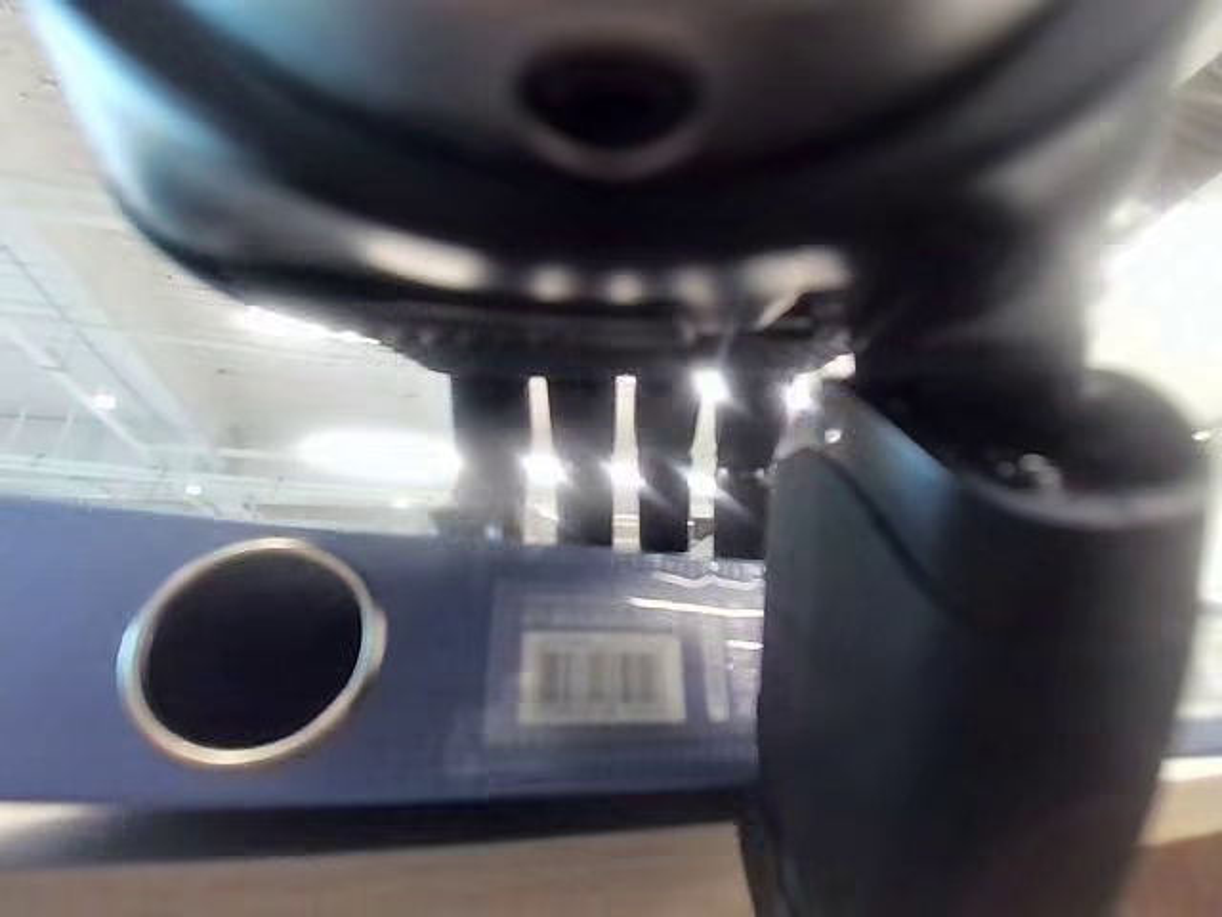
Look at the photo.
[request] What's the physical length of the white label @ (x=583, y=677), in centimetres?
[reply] Looks like 2.0 cm.
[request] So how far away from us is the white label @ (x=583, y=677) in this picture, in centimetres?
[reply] About 6.7 cm from the camera.
